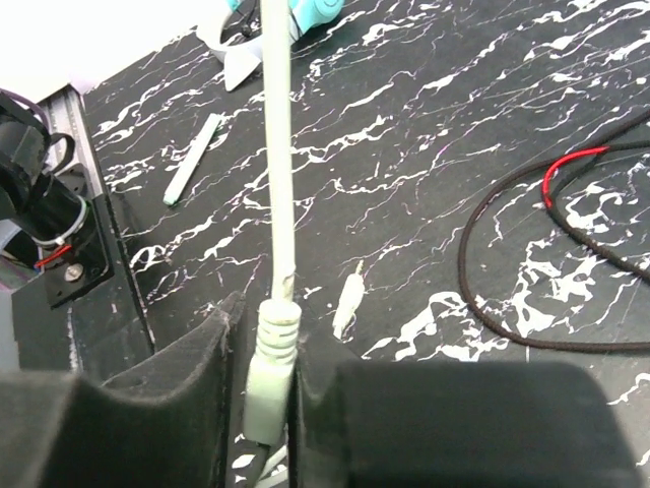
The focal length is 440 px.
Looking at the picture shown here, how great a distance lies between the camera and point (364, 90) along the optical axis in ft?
1.503

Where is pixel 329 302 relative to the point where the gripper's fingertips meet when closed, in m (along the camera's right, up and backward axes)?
(0.024, -0.025, -0.184)

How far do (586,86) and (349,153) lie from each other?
20.2 cm

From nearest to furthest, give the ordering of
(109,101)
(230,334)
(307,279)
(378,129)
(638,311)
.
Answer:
1. (230,334)
2. (638,311)
3. (307,279)
4. (378,129)
5. (109,101)

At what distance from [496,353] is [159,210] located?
332mm

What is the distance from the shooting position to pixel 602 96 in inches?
14.82

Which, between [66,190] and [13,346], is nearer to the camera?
[13,346]

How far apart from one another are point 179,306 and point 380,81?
299 millimetres

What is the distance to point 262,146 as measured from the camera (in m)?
0.450

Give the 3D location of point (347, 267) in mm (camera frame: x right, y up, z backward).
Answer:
(17, -18, -344)

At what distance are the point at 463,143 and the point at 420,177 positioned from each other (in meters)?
0.048

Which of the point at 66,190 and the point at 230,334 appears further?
the point at 66,190

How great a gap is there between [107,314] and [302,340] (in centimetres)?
34.7

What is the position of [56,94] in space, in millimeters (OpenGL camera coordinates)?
(-422, 236, -654)

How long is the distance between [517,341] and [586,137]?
0.592 ft

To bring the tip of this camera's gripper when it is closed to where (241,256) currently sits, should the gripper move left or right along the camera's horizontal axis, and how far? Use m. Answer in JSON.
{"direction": "left", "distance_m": 0.052}

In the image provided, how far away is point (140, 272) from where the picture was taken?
396 mm

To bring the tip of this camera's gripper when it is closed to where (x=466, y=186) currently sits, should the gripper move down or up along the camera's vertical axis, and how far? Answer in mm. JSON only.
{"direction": "up", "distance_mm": 64}

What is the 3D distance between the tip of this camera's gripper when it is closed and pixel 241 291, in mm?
216

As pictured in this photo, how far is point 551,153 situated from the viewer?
35.7 cm

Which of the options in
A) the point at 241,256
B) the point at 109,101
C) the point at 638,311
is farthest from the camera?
the point at 109,101

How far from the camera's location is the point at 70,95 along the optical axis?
636 millimetres

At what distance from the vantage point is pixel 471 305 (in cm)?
30.1

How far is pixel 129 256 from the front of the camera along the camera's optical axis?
0.412 meters

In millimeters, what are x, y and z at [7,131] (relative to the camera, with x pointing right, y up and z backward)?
(-274, 97, -354)

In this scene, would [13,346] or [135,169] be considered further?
[135,169]

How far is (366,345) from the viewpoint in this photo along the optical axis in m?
0.306
